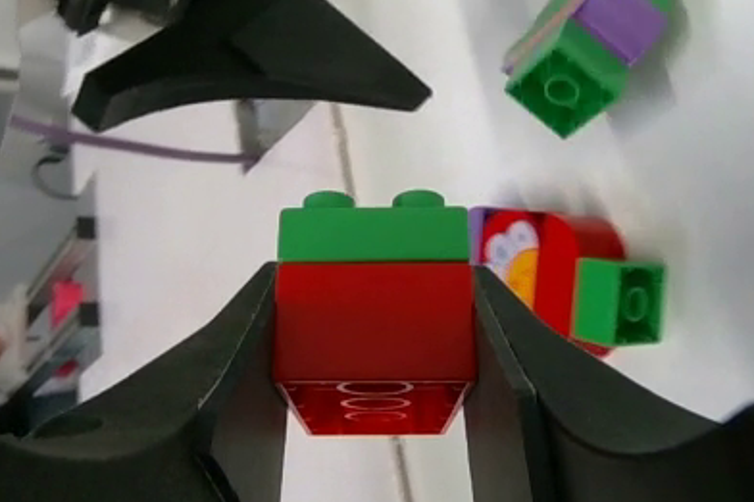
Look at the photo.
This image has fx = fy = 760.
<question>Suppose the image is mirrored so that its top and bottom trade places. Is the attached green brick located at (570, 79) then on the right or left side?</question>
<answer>right</answer>
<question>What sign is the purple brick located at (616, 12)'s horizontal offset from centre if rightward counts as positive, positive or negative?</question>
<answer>positive</answer>
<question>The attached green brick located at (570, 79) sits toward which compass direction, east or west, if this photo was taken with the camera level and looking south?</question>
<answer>west</answer>
